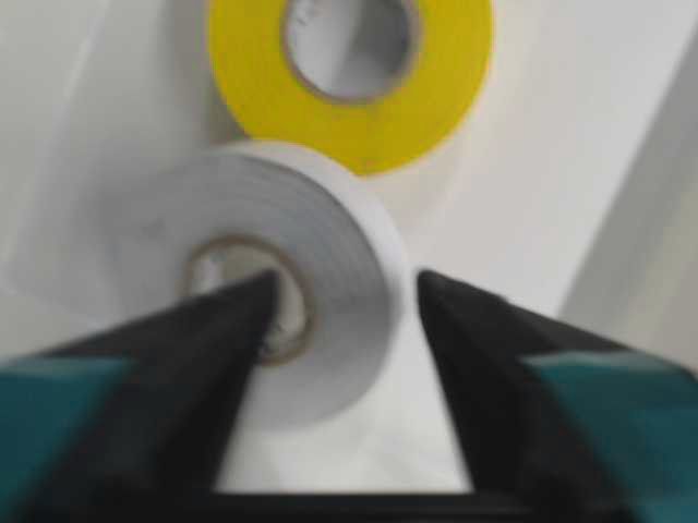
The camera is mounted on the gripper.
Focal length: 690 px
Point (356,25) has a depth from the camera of 19.4 centimeters.
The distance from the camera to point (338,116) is 18.2 centimeters.
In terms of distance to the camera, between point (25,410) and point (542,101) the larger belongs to point (542,101).
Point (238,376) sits 12.8 centimeters from the camera.
